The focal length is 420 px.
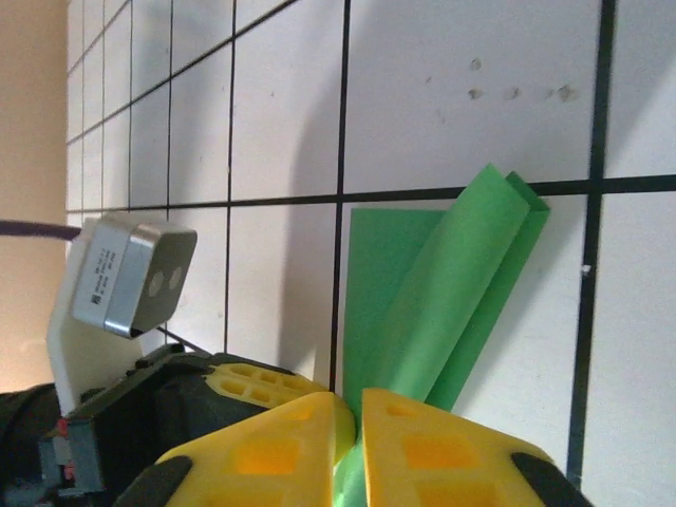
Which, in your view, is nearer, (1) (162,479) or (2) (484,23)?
(1) (162,479)

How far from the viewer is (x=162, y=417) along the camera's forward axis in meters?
0.15

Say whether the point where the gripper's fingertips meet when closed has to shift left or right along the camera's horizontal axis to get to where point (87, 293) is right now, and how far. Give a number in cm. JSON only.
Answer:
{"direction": "left", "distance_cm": 8.4}

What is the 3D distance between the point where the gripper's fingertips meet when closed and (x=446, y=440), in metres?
0.03

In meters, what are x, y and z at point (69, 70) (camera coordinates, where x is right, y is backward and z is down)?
(-0.392, -0.603, -0.274)

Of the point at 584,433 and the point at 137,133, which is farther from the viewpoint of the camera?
the point at 137,133

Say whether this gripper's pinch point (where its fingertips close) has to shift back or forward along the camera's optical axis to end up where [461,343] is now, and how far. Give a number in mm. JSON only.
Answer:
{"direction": "forward", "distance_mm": 45}

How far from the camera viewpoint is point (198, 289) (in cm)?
28.9

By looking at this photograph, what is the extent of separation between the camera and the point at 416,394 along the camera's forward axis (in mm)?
137

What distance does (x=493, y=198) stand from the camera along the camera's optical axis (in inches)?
4.64

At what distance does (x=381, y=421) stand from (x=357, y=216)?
0.361 feet

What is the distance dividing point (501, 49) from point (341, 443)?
14.8 cm

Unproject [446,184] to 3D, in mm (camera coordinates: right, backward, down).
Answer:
(37, -143, -25)

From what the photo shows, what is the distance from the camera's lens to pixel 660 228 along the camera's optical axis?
0.328ft

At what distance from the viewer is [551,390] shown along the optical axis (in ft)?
0.39

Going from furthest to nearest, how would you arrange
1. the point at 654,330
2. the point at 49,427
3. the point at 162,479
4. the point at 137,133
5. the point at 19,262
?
1. the point at 19,262
2. the point at 137,133
3. the point at 49,427
4. the point at 654,330
5. the point at 162,479

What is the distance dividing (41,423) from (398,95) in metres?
0.19

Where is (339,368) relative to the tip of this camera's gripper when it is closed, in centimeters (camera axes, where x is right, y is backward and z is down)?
(-0.1, -9.1, 1.4)

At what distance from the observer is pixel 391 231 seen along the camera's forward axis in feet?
0.52

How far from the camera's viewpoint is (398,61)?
0.518 ft

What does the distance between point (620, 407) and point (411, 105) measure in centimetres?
11.6

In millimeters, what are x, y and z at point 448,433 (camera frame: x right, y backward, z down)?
(19, -70, 30)

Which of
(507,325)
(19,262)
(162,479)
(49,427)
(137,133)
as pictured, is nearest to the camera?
(162,479)

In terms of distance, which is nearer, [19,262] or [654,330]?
[654,330]

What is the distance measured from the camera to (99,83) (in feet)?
1.57

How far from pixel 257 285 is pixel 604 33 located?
0.607 ft
